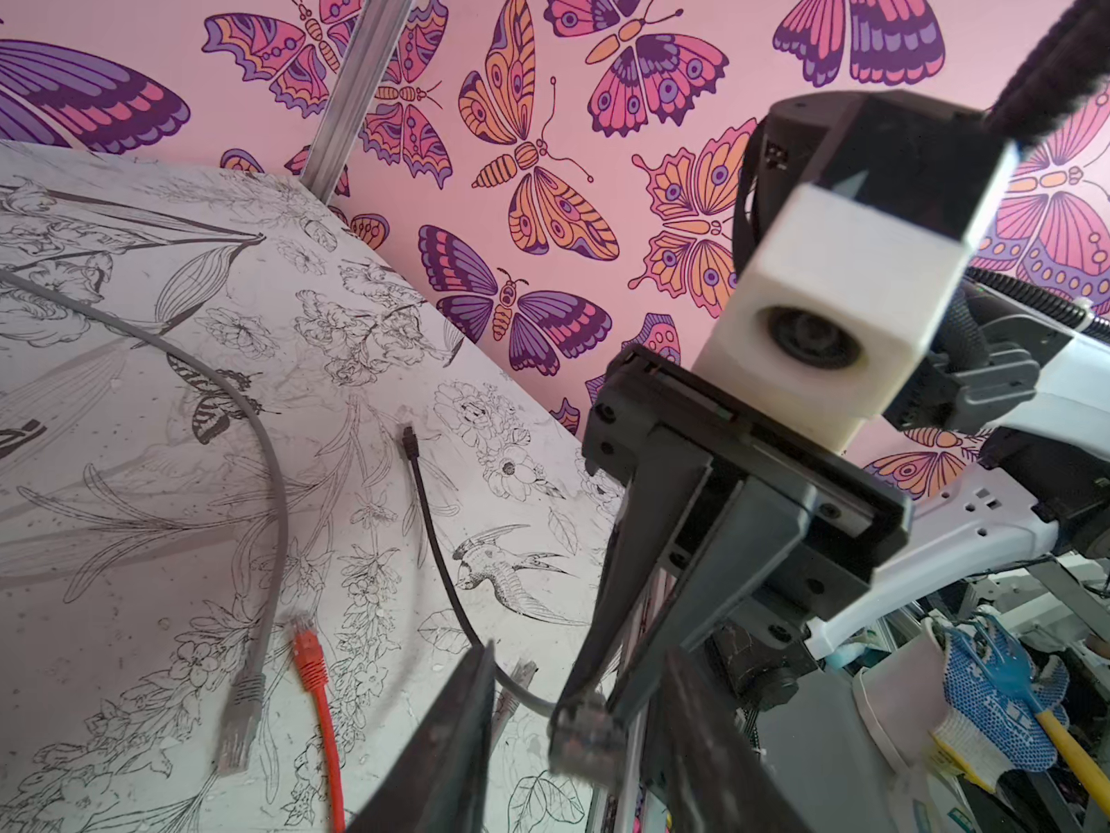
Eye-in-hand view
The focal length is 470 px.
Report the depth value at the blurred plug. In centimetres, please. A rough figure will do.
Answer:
11 cm
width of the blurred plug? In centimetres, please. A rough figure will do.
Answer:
2 cm
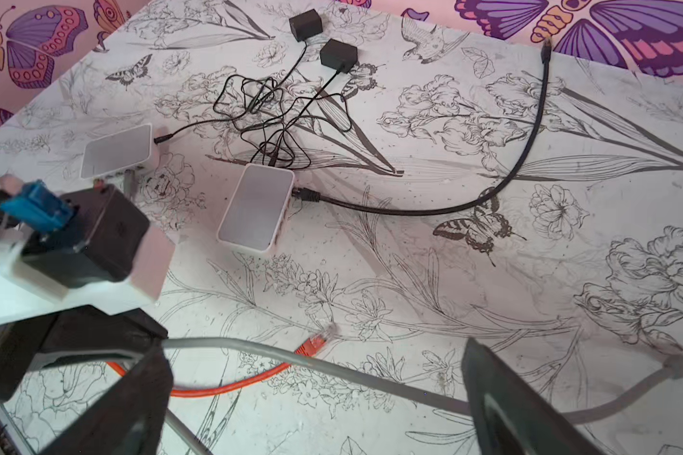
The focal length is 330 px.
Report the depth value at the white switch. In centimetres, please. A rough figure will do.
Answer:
39 cm
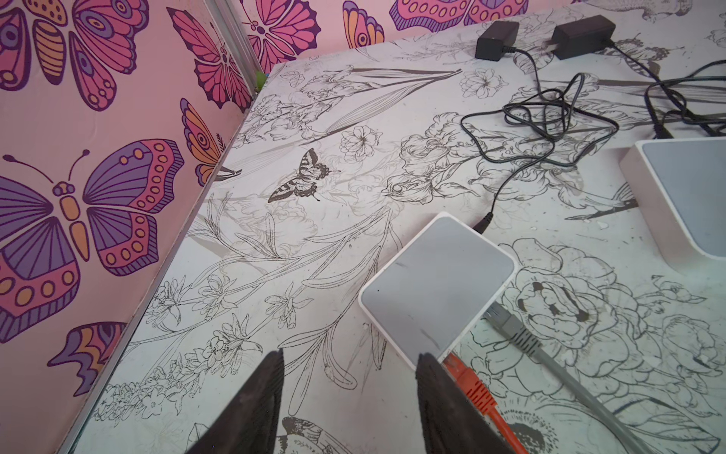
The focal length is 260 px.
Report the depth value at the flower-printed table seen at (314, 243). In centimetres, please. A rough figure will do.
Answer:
26 cm
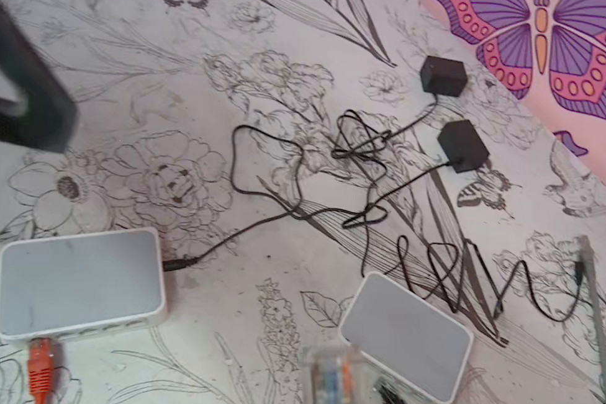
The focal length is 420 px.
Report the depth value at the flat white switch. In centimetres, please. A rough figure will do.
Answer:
34 cm
